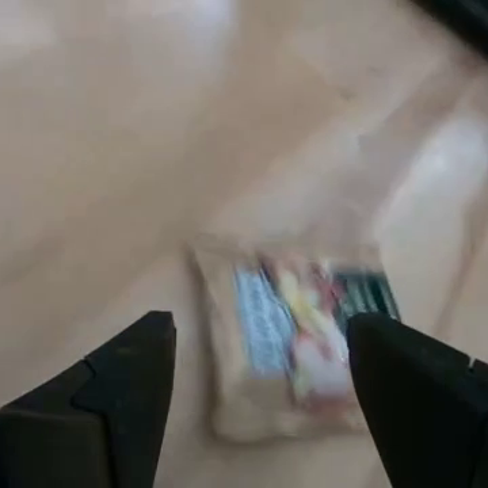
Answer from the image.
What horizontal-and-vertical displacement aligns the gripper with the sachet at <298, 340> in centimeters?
1.4 cm to the right, 1.8 cm down
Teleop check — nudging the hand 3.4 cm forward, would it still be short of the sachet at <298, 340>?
no
